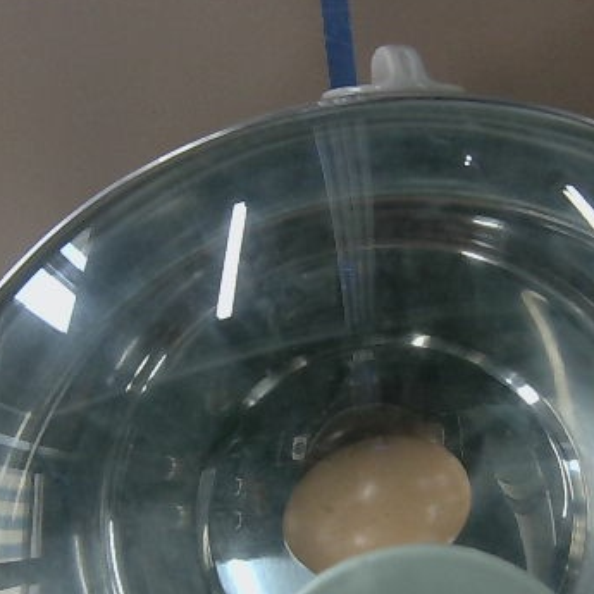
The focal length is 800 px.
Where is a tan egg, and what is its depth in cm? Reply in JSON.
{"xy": [395, 489], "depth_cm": 24.5}
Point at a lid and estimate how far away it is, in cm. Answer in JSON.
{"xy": [510, 283], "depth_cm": 23.7}
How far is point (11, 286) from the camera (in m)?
0.17
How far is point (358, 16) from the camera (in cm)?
28.8
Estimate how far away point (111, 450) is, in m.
0.23
